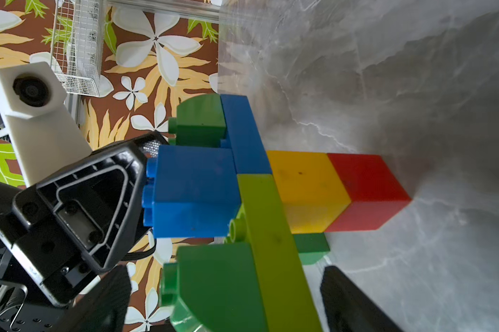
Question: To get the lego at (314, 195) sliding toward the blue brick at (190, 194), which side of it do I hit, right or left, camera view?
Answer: right

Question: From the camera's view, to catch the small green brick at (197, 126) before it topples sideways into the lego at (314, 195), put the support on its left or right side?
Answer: right

